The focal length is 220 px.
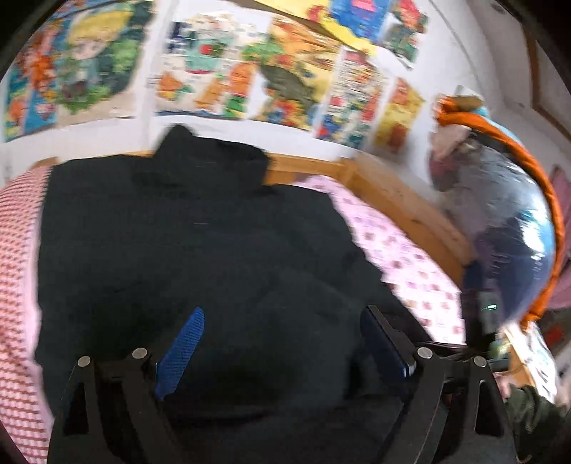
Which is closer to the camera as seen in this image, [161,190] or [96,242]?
[96,242]

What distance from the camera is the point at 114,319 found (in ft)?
0.469

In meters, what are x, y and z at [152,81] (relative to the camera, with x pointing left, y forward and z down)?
(0.331, 0.366, -0.425)

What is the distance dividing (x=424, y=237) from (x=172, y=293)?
0.679 m

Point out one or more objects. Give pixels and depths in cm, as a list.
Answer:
- bed sheet [407, 257]: 44.0 cm
- dark jacket [200, 250]: 24.2 cm

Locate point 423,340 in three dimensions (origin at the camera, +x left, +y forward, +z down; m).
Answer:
(-0.217, 0.264, 0.141)

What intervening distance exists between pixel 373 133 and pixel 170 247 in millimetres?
917

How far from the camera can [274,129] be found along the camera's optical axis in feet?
2.075

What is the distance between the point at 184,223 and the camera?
260 mm

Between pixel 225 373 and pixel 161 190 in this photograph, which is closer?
pixel 225 373

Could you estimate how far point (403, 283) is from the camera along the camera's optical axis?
0.380m

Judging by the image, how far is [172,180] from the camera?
284 millimetres

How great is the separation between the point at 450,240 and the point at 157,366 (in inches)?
28.07

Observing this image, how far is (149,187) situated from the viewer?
0.838 ft

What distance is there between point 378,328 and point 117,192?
291 millimetres

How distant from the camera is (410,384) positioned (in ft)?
0.188

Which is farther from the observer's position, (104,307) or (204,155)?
(204,155)

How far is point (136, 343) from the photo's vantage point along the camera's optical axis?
5.56 inches
